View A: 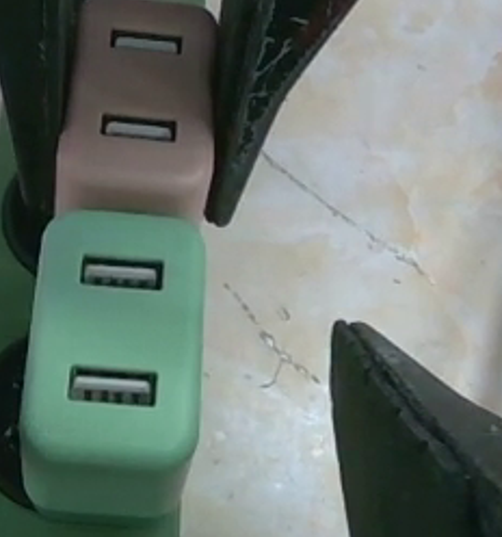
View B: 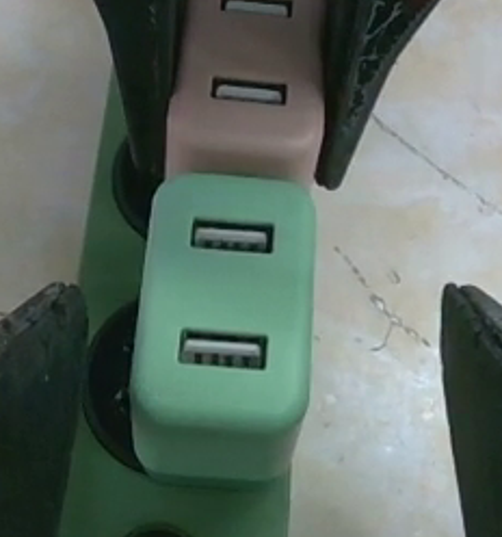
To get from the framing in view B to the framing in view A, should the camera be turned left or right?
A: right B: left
A
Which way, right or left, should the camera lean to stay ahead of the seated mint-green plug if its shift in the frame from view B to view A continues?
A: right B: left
B
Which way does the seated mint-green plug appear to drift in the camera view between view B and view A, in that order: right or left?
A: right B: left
B
